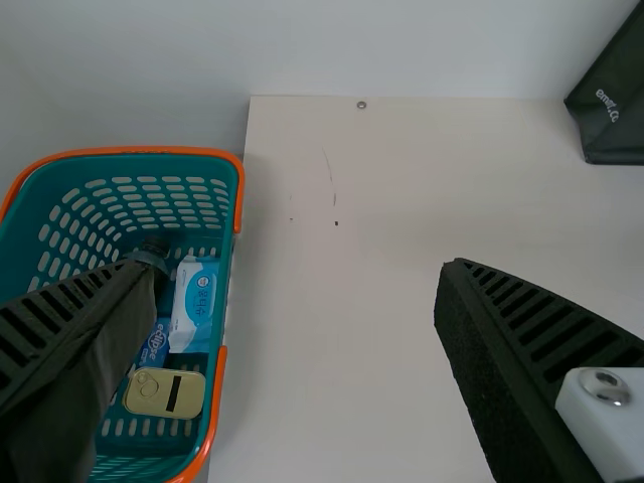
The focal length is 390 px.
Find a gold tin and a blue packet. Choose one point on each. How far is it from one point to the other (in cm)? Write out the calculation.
Gold tin: pixel (164, 391), depth: about 49.3 cm
Blue packet: pixel (155, 345), depth: about 54.3 cm
Gap in the image plane: about 5.5 cm
Depth gap = 54.3 - 49.3 = 5.0 cm
Straight-line distance = sqrt(gap in the image plane^2 + depth gap^2) = sqrt(5.5^2 + 5.0^2) = 7.4 cm
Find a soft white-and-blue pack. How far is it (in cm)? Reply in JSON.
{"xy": [193, 302], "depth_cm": 54.4}
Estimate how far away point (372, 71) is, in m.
0.566
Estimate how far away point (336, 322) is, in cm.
44.7
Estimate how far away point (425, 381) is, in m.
0.419
